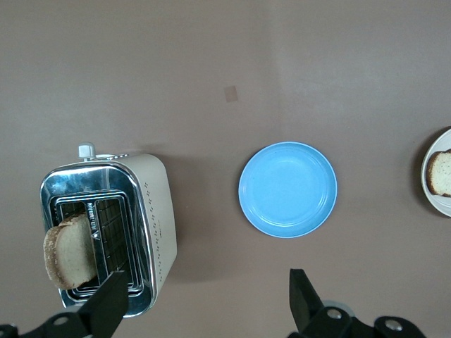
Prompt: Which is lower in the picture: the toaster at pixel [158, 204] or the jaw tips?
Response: the jaw tips

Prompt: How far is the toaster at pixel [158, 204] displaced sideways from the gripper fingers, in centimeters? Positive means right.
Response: -10.8

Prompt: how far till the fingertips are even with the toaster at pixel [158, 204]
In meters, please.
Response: 0.304

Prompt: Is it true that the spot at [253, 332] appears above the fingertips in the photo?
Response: no

